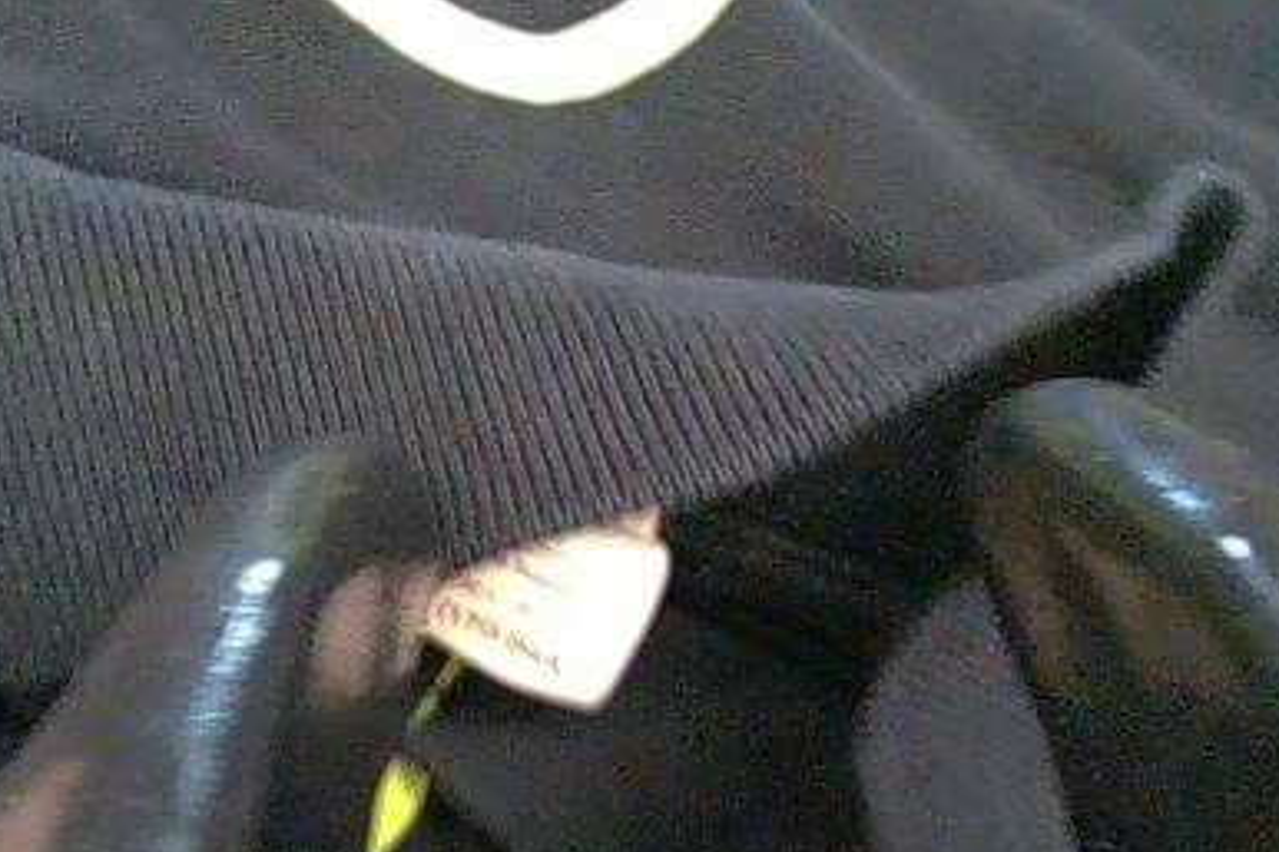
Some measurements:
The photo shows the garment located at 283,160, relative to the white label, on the left.
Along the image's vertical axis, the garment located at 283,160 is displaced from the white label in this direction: up.
